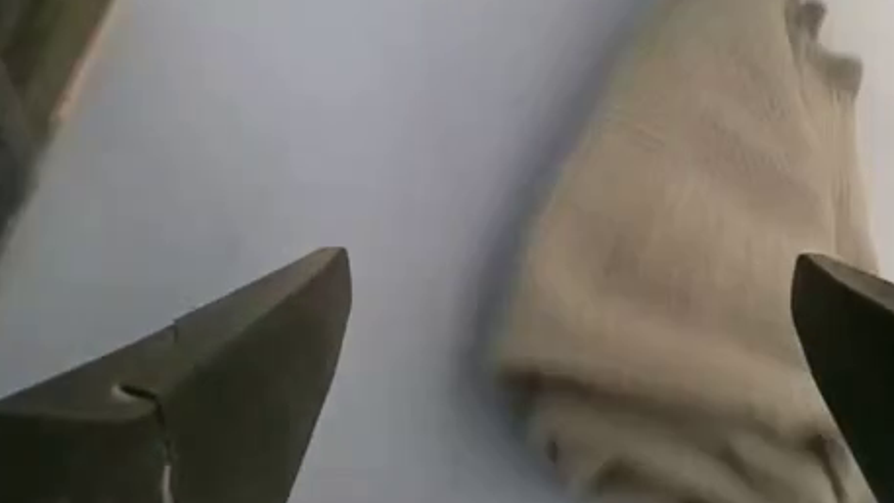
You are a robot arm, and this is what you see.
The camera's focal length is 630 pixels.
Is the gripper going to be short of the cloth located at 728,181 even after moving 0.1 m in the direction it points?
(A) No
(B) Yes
(A)
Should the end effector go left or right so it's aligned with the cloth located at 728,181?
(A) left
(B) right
(B)
